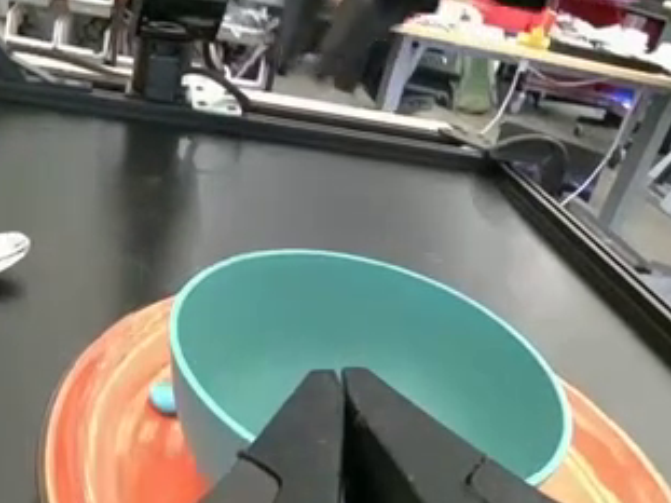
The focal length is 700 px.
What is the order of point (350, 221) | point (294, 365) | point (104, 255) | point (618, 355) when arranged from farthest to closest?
point (350, 221), point (618, 355), point (104, 255), point (294, 365)

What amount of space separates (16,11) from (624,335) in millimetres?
2102

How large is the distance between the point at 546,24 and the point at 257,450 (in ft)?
9.006

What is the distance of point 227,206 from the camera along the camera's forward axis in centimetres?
53.5

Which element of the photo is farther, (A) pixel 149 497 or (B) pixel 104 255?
(B) pixel 104 255

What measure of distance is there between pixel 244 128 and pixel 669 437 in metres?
0.455

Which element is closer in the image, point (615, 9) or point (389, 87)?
point (389, 87)

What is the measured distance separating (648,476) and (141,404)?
225 millimetres

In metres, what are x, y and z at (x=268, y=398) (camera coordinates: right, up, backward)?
(-0.030, -0.065, -0.304)

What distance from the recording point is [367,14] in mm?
330

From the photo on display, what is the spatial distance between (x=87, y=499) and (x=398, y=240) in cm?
36.6

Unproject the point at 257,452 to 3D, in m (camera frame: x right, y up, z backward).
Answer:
(-0.008, -0.021, -0.073)

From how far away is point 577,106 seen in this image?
4450 mm

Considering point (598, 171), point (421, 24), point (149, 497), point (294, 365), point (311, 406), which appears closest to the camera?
point (311, 406)

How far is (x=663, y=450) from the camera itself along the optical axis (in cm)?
40.0

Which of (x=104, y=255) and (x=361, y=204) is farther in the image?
(x=361, y=204)

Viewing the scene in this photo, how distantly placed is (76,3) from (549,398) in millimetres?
2139

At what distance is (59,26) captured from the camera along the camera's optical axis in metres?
2.074

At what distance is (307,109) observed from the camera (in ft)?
2.493

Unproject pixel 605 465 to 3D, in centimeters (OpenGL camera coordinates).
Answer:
(12.2, -9.8, -32.7)

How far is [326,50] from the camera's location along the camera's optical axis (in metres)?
0.327

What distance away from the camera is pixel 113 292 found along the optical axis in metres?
0.396

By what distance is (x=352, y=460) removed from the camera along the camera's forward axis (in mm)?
87
